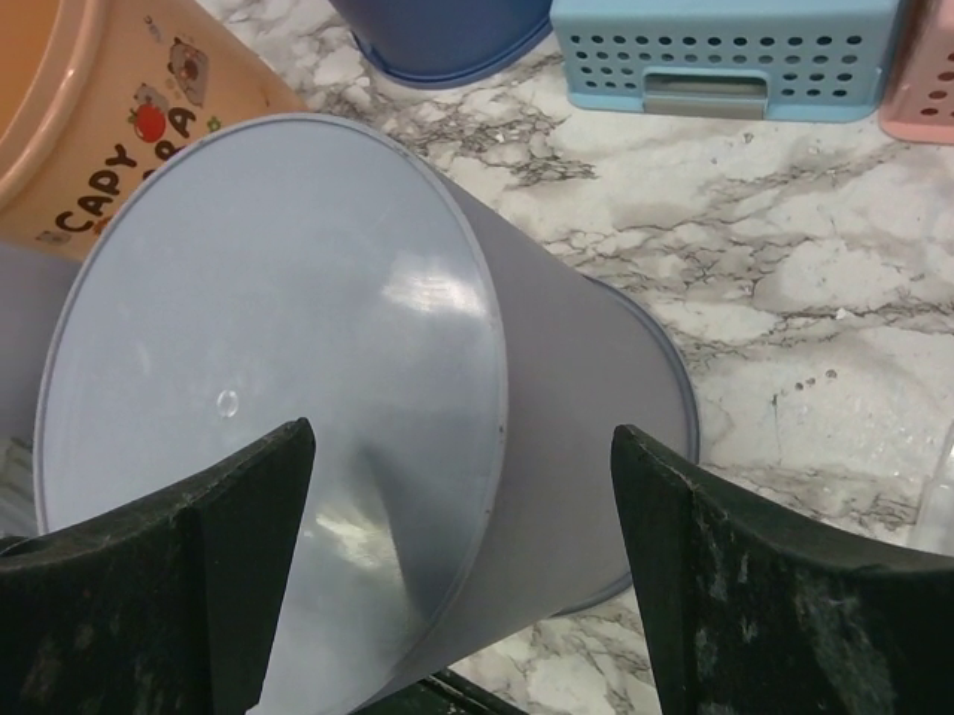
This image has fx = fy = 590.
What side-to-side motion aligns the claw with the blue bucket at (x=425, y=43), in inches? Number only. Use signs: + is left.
+1.5
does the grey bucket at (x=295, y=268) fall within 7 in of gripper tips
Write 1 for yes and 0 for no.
1
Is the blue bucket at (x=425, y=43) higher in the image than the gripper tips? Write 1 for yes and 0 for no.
1
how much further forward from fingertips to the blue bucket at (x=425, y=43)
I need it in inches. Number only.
16.3
